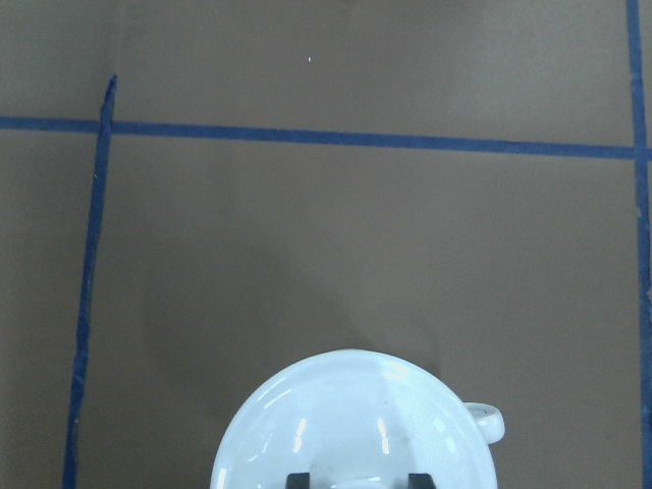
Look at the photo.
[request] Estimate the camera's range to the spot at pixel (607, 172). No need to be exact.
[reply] 381 millimeters
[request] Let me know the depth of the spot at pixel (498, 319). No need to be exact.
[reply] 365 millimeters
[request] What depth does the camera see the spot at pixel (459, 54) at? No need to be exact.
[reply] 394 millimeters
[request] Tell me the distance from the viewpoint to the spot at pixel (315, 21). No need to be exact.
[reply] 396 millimeters
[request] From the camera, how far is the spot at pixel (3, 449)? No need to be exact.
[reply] 343 millimeters
